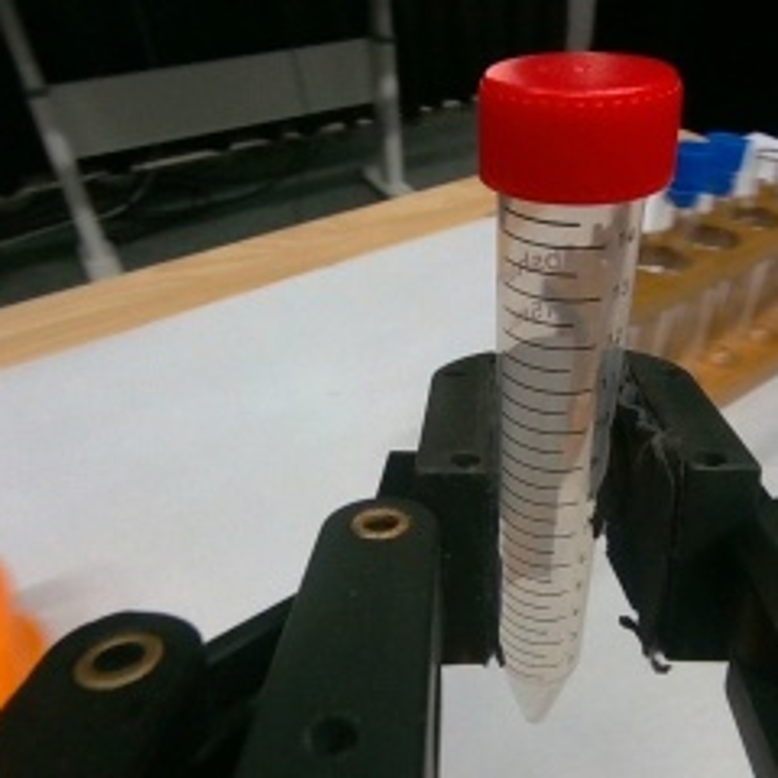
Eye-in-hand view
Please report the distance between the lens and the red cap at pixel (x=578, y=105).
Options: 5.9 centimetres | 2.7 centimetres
5.9 centimetres
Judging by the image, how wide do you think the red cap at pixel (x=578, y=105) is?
1.8 centimetres
